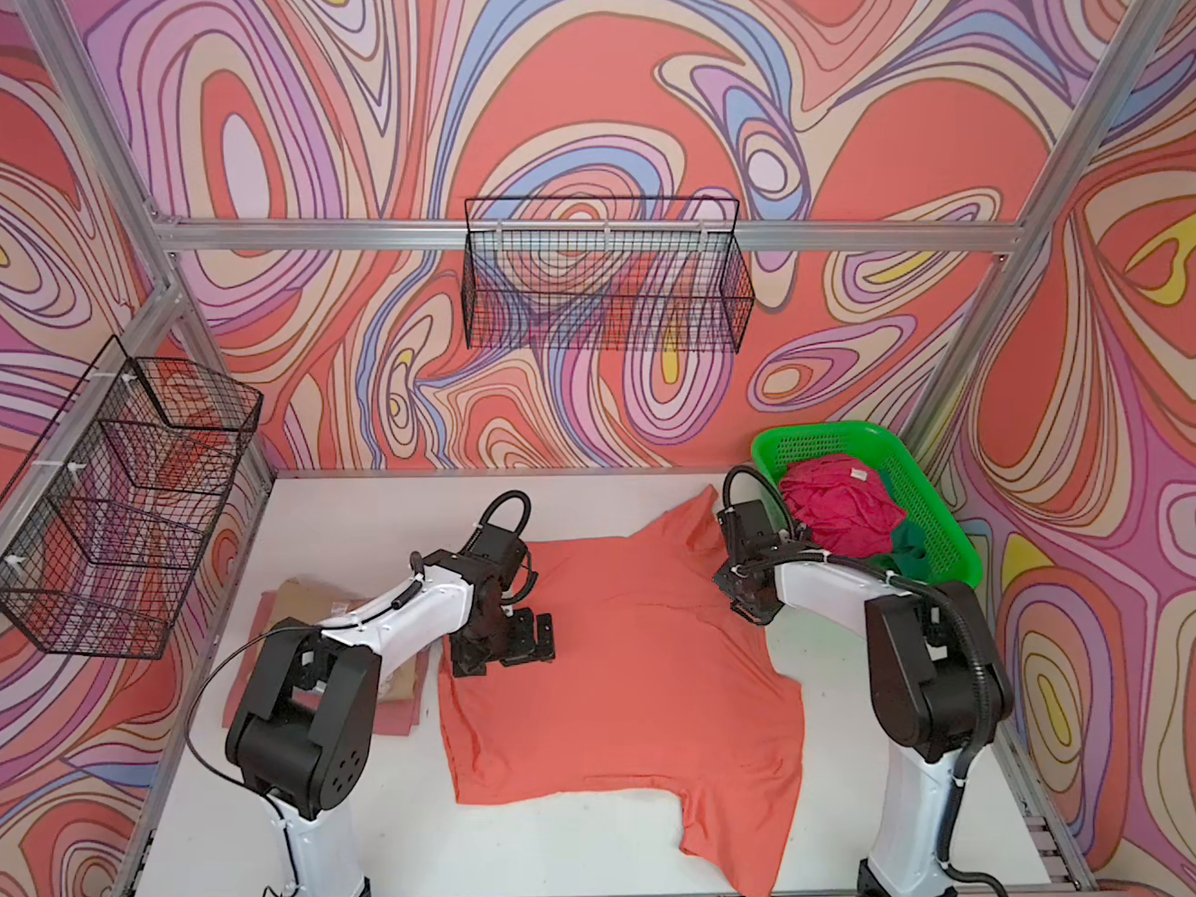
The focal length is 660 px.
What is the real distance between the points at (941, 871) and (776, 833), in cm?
22.8
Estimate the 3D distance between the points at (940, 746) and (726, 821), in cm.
35.6
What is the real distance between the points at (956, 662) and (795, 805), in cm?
37.1
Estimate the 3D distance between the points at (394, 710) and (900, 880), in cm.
62.7
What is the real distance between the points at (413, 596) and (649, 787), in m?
0.436
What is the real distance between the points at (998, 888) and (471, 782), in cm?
60.2
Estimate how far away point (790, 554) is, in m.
0.758
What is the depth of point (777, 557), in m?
0.754
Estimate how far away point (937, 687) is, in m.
0.548
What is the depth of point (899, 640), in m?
0.551
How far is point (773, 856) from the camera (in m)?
0.813
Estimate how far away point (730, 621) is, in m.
1.025
